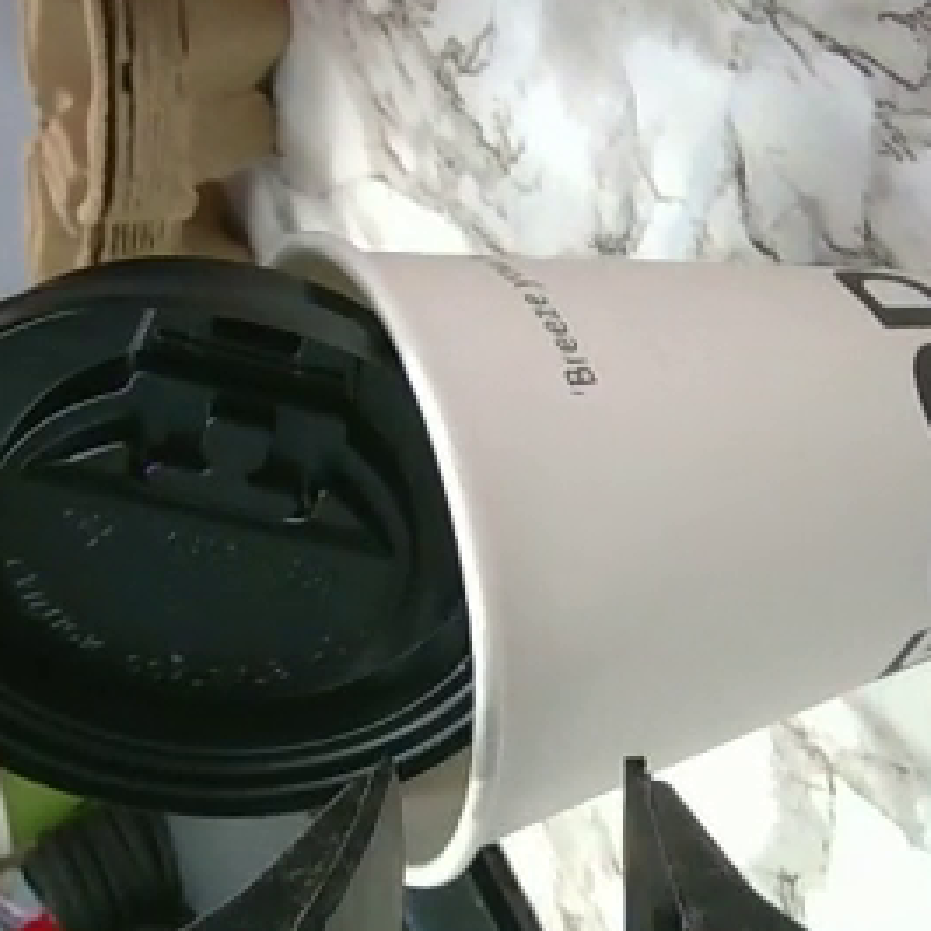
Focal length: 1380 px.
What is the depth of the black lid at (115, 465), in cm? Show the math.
Actual size: about 7.2 cm
Edge pixels: (69, 279), (201, 809)
Apparent size = sqrt((201 - 69)^2 + (809 - 279)^2) = 546 px
Distance = focal length * actual size / apparent size = 1380 * 7.2 / 546 = 18.2 cm
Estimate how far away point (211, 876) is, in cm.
84.5
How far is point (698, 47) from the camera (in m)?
0.274
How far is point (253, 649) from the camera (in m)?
0.183
